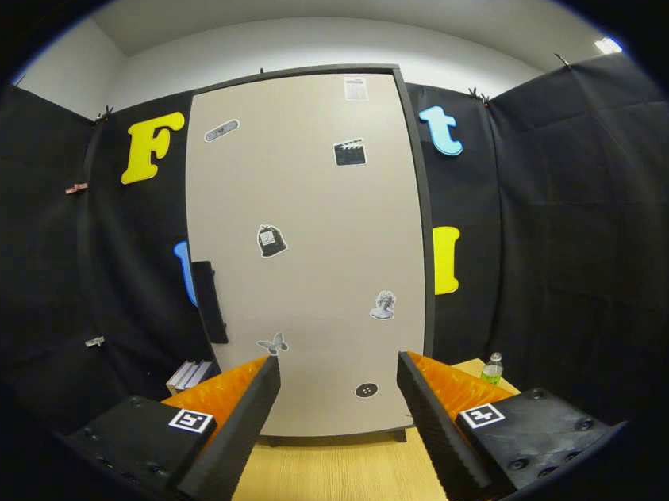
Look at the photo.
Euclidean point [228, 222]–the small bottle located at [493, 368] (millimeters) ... 687
